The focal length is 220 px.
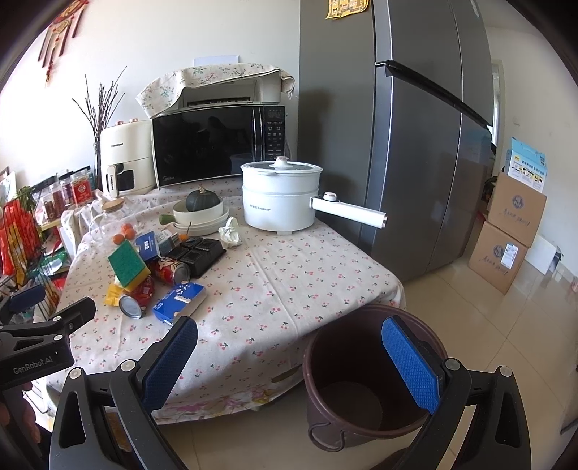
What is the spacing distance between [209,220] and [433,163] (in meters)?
0.73

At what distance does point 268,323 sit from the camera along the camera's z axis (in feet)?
1.09

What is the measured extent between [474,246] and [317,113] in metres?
1.21

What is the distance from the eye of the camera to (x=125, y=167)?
59.0cm

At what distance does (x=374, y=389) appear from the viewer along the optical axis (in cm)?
47.9

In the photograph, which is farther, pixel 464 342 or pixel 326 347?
pixel 464 342

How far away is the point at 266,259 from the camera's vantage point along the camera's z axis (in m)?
0.50

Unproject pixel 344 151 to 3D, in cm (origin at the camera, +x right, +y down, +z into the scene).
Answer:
(18.3, -34.4, 67.9)

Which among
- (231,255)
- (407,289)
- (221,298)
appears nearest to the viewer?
(221,298)

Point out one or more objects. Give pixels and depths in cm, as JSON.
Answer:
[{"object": "blue carton", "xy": [179, 302], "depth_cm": 33.4}, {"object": "crumpled tissue", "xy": [230, 233], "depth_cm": 52.2}, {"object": "green sponge", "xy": [128, 265], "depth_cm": 33.1}, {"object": "brown bucket", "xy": [365, 376], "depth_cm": 49.3}]

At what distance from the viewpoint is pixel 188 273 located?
42.0 cm

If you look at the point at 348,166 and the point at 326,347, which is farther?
the point at 348,166

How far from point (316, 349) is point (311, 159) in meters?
0.80

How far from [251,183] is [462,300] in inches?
39.87

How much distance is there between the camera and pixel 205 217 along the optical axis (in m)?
0.56

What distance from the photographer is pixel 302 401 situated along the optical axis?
1.604ft

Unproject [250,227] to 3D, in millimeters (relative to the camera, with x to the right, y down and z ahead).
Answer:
(-118, -78, 649)

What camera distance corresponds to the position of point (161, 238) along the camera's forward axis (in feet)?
1.48
